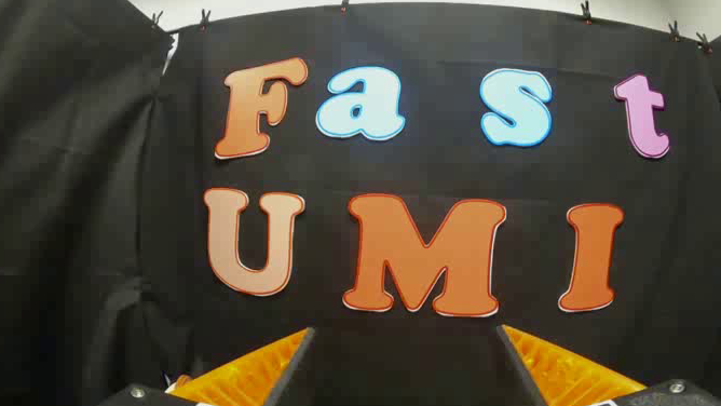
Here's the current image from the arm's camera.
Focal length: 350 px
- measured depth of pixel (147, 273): 90.4 centimeters
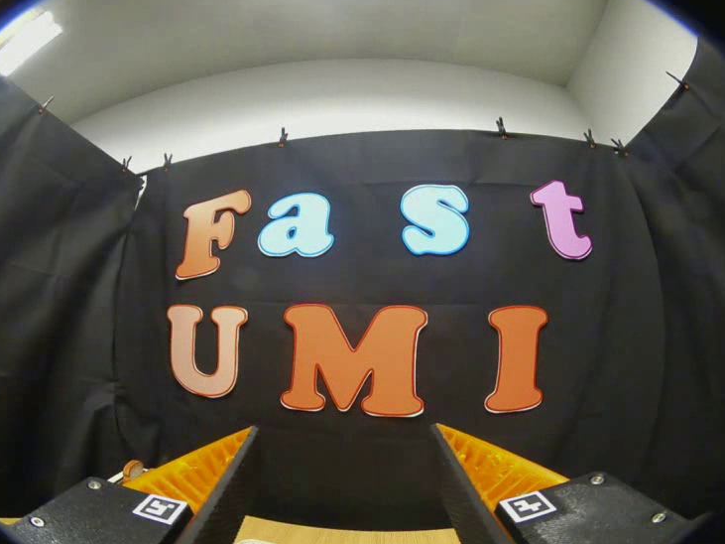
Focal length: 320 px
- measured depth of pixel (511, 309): 74.9 centimeters
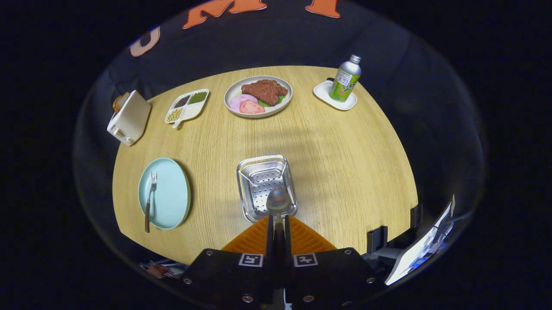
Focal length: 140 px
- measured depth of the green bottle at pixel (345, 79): 29.5 centimeters
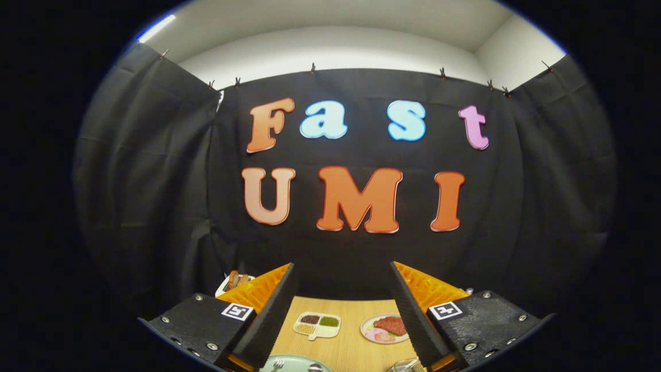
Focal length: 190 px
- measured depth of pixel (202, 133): 87.6 centimeters
